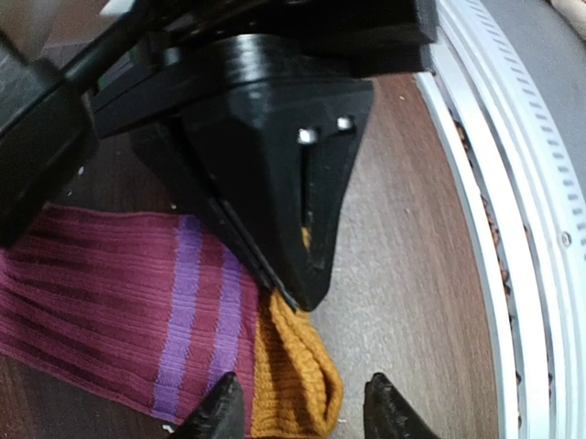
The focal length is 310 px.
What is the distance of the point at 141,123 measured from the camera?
0.222 ft

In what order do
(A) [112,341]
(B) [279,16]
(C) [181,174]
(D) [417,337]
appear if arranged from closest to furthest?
(B) [279,16], (C) [181,174], (A) [112,341], (D) [417,337]

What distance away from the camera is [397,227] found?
136 millimetres

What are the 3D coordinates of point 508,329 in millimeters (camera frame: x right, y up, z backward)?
(111, -54, -133)

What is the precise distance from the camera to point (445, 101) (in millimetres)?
164

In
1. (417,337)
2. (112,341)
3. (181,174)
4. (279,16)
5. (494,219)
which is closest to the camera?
(279,16)

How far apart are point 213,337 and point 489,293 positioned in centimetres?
13.3

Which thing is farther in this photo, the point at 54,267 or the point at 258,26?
the point at 54,267

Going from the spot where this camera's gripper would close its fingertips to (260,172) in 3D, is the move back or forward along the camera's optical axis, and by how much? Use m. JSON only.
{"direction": "back", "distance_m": 0.032}

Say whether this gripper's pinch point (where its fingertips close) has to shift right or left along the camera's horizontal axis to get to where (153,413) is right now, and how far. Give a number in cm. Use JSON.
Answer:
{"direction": "left", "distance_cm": 5.9}

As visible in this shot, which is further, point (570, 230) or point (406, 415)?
point (570, 230)

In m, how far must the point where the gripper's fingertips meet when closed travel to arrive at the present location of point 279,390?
0.01

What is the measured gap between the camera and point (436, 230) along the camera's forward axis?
0.458 feet

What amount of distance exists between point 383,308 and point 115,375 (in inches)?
4.48

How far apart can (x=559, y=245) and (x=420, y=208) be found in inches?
4.42

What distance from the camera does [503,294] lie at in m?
0.14

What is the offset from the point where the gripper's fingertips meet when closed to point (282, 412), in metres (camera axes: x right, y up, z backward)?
(-0.007, -0.011, 0.000)

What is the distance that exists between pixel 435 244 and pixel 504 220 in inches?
2.13

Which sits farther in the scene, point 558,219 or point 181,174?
point 558,219

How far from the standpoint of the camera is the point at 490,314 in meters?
0.13

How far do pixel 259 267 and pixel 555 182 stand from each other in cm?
20.7

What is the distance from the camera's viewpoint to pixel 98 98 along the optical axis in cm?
7.3

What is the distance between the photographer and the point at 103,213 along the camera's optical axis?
11.3 centimetres

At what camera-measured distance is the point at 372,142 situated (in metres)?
0.15

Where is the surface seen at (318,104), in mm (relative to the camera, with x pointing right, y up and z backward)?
(4, 27, -63)

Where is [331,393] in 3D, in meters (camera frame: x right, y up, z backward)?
(0.010, -0.052, -0.087)
